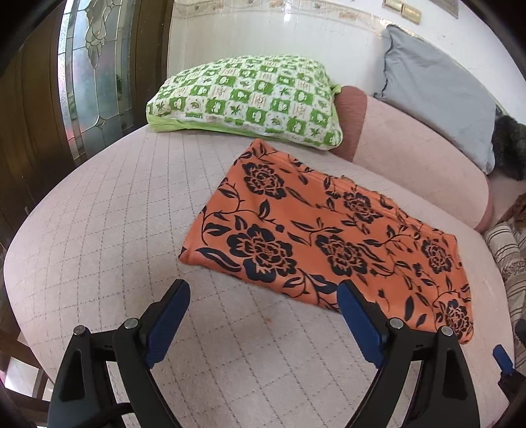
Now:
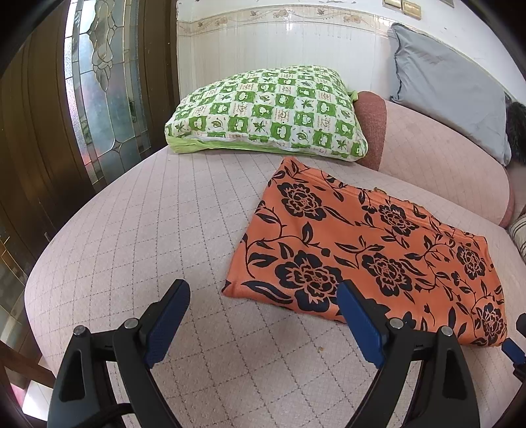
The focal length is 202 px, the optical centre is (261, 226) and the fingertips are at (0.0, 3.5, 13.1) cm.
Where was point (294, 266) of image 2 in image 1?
[246, 237]
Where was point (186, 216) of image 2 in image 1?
[156, 190]
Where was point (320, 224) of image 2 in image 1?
[278, 202]
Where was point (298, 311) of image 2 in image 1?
[247, 281]
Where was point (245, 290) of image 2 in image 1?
[198, 256]
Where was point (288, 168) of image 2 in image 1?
[255, 150]
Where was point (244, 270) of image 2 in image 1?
[199, 237]
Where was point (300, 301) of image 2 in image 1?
[248, 270]
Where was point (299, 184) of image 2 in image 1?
[264, 165]
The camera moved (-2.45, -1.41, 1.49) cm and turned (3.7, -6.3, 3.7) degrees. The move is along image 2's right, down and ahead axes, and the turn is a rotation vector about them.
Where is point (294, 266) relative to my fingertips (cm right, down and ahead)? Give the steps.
In image 1: (246, 237)
Lens distortion: small
Corrected for the turn = (246, 237) rotated by (-3.7, 6.3, -3.7) degrees = (269, 250)
Disparity in x = 269 - 294 = -25 px
Pixels from centre = 269 - 261 = 8 px
Depth = (focal length * move right - pixels from centre * move ahead) / disparity = (202 * (-2.45) - 8 * 1.49) / (-25) = (-494.9 - 11.92) / (-25) = -506.82 / (-25) = 20.3 cm
Right of the camera = (x - centre x) * depth / focal length = (294 - 261) * 20.3 / 202 = 3.3 cm
Down from the camera = (y - centre y) * depth / focal length = (266 - 226) * 20.3 / 202 = 4.0 cm
Offset = (right, down, depth) - fingertips = (3.3, 4.0, 20.3) - (0.0, 3.5, 13.1) = (3.3, 0.5, 7.2) cm
Between the fingers? no
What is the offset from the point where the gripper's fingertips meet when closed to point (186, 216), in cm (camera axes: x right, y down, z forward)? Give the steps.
In image 1: (156, 190)
Lens distortion: too large to triangulate
Depth by eye ≈ 30.3 cm
Right of the camera ≈ -11.9 cm
Down from the camera ≈ -1.5 cm
Offset = (right, down, depth) - fingertips = (-11.9, -1.5, 30.3) - (0.0, 3.5, 13.1) = (-11.9, -5.0, 17.2) cm
Between the fingers? no
